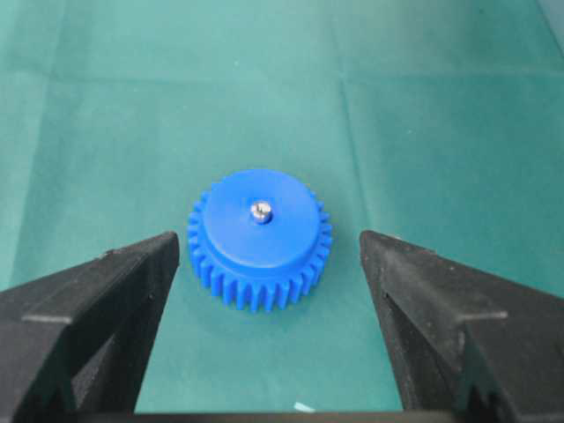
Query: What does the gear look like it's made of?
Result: Plastic, by the look of it
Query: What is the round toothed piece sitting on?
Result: The round toothed piece is sitting on a green, creased surface.
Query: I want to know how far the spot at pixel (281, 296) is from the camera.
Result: 352 mm
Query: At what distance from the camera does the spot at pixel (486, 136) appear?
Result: 460 mm
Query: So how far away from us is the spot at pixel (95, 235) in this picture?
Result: 379 mm
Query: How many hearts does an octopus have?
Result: An octopus has three hearts.
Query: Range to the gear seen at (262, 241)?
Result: 344 mm
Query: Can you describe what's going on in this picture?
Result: A blue gear with a small shiny metal tip at its center sits on a green surface with visible creases. Two dark gripper fingers reach in from the lower left and lower right, one on either side of the gear.
